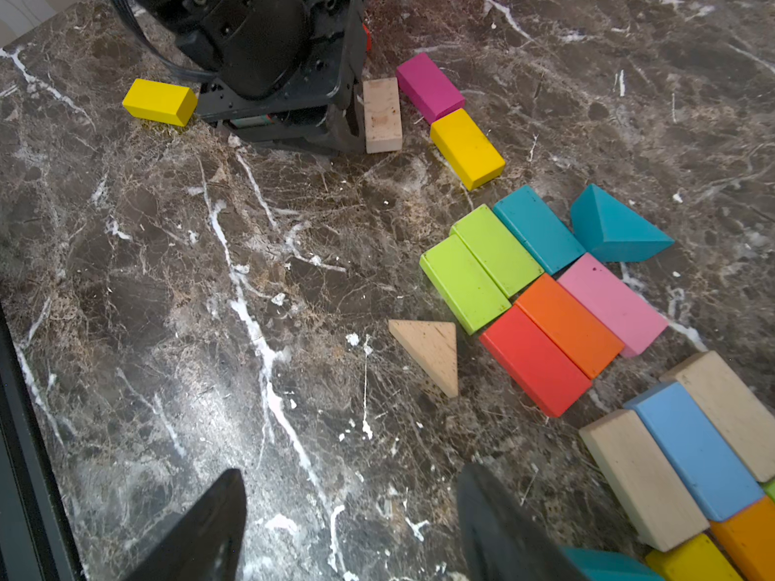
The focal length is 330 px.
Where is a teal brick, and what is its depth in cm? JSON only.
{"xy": [538, 228], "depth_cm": 22.8}
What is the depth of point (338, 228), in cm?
26.2
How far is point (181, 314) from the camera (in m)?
0.254
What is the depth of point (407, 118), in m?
0.286
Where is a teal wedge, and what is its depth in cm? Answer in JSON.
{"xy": [615, 228], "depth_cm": 20.7}
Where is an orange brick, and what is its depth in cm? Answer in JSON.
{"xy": [568, 325], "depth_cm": 20.7}
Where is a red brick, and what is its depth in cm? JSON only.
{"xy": [536, 359], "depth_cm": 20.3}
